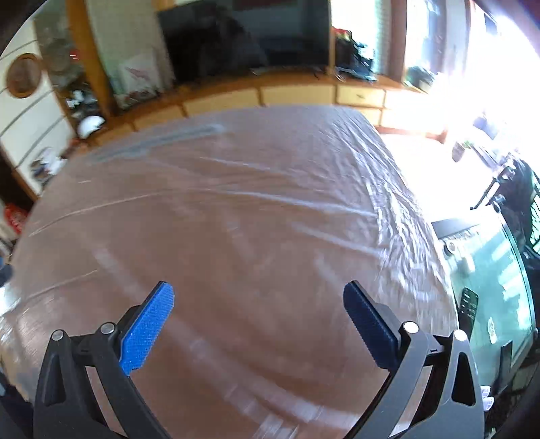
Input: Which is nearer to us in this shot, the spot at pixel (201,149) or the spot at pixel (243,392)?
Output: the spot at pixel (243,392)
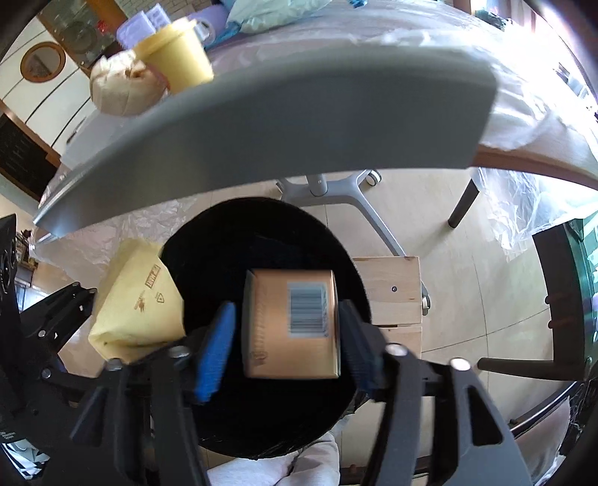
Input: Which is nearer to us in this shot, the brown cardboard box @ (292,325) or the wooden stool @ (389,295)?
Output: the brown cardboard box
